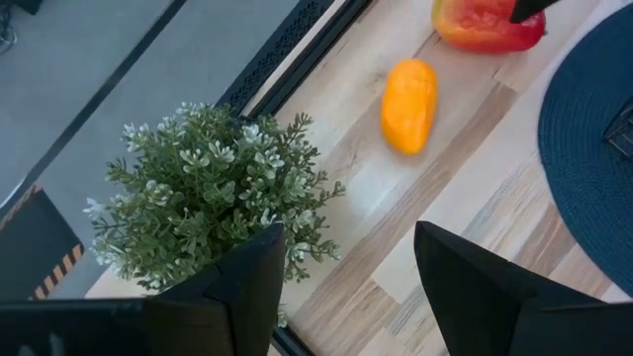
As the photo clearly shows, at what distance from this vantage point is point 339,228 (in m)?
0.380

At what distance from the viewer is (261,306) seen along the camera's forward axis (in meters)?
0.080

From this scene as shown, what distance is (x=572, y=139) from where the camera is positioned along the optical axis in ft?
1.115

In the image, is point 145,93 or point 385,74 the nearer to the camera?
point 385,74

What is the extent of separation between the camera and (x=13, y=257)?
160.8 cm

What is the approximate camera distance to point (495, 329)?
0.213ft

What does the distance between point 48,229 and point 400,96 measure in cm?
193.7

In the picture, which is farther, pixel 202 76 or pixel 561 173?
pixel 202 76

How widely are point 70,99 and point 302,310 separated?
6.598ft

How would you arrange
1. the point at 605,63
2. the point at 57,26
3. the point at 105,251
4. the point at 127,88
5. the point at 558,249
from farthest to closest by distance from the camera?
the point at 57,26, the point at 127,88, the point at 605,63, the point at 558,249, the point at 105,251

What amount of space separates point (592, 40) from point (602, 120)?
0.314 ft

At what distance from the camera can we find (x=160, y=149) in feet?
0.709

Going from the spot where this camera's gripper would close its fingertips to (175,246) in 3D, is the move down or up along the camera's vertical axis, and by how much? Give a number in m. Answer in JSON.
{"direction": "down", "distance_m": 0.024}

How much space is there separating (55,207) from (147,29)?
104.3cm

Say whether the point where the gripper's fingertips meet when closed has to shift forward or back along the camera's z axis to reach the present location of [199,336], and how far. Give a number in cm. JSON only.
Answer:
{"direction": "back", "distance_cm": 6.0}

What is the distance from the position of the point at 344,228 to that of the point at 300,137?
146 mm

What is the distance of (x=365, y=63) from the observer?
0.417 m

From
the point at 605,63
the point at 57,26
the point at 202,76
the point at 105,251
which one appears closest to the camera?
the point at 105,251

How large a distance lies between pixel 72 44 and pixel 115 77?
430mm

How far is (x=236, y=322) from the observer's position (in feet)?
0.210

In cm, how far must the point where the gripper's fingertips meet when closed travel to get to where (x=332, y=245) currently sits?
15.8

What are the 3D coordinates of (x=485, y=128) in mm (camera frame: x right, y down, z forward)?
(190, -61, 365)

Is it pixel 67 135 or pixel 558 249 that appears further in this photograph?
pixel 67 135

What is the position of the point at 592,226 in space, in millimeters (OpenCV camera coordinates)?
(275, 46, 319)

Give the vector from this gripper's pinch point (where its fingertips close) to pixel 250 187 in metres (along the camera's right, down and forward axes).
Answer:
(-0.059, -0.015, 0.116)

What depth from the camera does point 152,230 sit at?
208 mm

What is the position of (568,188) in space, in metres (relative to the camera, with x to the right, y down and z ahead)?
(0.260, 0.007, 0.331)
